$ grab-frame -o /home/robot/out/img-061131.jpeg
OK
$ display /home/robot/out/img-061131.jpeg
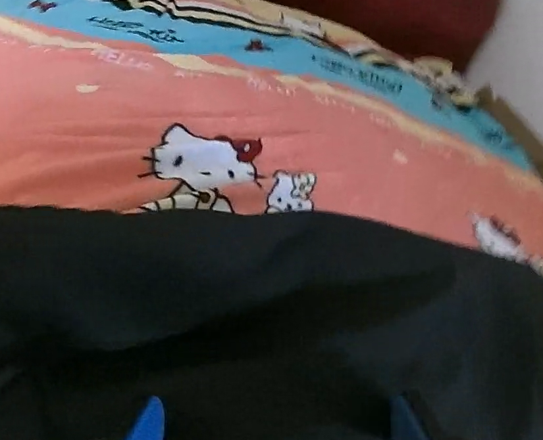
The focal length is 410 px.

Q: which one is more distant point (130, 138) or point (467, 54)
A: Point (467, 54) is further.
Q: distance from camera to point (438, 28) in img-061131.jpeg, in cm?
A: Estimated at 130.5 cm.
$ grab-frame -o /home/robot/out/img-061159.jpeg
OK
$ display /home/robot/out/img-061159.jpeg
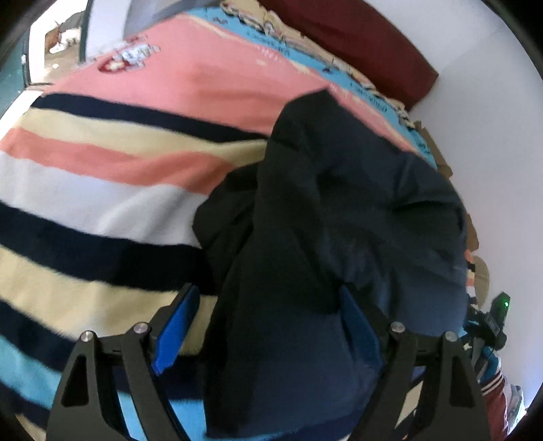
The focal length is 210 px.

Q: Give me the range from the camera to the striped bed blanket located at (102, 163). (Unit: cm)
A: 14.3 cm or so.
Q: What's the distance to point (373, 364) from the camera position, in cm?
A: The depth is 6.2 cm.
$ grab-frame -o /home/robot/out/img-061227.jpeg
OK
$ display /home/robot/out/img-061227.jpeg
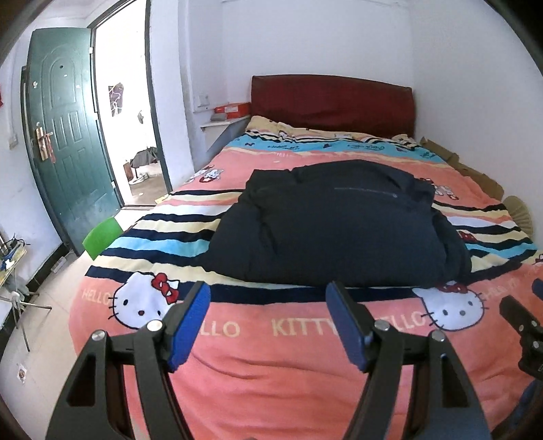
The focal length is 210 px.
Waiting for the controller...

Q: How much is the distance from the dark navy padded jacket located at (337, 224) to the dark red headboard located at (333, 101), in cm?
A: 157.5 cm
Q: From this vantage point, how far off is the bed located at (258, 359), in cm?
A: Maybe 23.3 cm.
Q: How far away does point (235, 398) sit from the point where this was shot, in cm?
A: Maybe 18.6 cm.
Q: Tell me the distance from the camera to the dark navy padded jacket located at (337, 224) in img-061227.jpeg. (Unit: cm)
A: 32.9 cm, roughly.
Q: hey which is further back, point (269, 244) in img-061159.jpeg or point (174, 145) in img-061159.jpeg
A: Point (174, 145) in img-061159.jpeg sits farther back.
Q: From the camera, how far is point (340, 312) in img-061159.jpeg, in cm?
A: Maybe 10.6 cm.
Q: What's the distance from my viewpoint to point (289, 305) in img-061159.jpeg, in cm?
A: Somewhere near 10.3 cm.
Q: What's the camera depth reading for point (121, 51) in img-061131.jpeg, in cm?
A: Approximately 63.4 cm.
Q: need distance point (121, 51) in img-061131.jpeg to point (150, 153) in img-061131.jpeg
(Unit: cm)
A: It's about 32.6 cm.
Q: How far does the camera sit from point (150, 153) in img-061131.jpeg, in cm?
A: It's 43.8 cm away.
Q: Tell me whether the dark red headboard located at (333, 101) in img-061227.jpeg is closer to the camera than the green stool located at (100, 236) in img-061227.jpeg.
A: nope
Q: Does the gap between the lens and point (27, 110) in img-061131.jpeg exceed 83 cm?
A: nope
